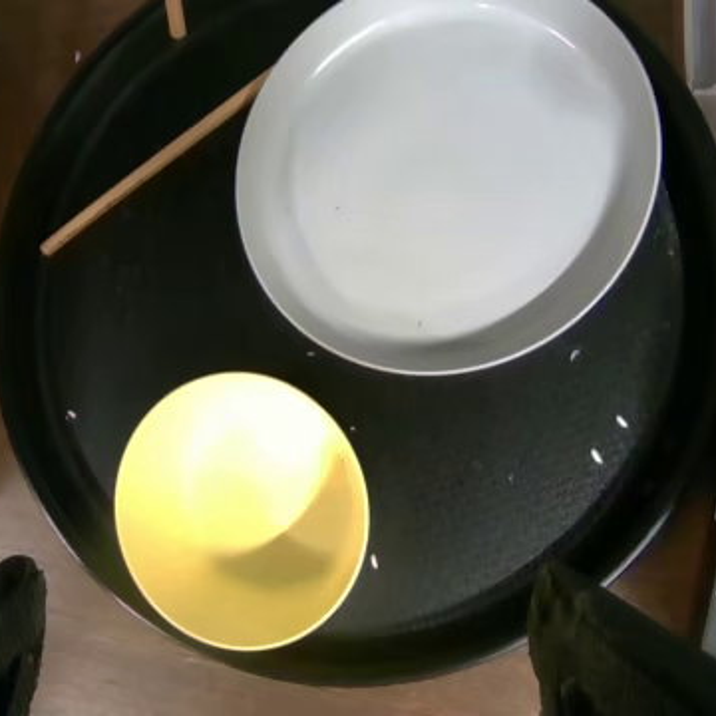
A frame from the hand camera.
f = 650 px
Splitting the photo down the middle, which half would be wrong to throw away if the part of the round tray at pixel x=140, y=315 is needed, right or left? left
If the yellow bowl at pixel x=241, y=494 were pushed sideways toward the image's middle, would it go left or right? right
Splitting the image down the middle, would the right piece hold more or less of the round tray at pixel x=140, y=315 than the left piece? less
